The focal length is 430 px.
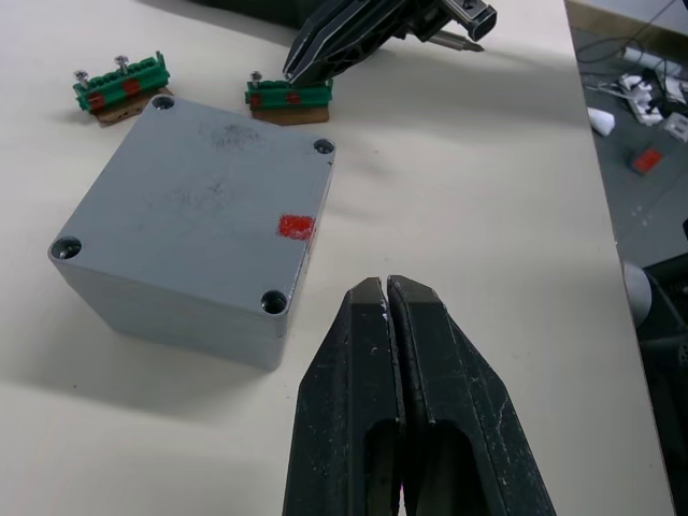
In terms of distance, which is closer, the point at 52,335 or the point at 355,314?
the point at 355,314

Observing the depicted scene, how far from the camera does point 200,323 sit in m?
0.134

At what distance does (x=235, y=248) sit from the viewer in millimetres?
131

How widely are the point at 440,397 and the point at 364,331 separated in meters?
0.017

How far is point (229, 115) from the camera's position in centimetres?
15.9

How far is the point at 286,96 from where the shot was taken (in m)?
0.227

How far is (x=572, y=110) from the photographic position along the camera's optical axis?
283mm

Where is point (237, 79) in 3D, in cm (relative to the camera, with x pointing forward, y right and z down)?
(23.8, -6.1, -10.0)

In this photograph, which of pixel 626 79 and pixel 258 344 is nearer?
pixel 258 344

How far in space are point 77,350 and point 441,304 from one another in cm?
13.6

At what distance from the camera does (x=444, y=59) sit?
0.284 meters

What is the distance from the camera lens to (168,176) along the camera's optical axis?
140 millimetres

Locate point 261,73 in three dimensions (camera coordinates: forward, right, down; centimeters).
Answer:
(24.4, -4.8, -10.5)

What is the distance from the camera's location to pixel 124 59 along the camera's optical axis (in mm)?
204

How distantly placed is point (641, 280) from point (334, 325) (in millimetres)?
374

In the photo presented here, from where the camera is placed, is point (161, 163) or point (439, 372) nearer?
point (439, 372)

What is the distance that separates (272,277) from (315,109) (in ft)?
0.457
